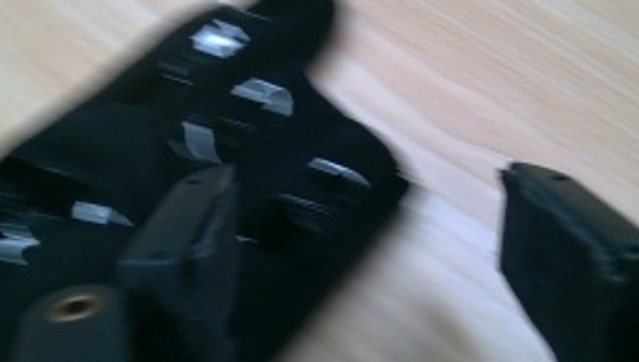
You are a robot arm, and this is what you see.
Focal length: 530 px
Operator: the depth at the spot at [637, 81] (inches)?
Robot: 6.2 inches
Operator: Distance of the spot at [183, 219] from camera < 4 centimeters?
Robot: No
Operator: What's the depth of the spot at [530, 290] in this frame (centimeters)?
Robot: 8.9 centimeters
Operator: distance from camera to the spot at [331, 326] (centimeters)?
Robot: 12.7 centimeters
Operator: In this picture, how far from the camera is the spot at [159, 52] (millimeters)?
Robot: 151 millimeters
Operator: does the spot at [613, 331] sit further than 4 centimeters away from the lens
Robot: Yes
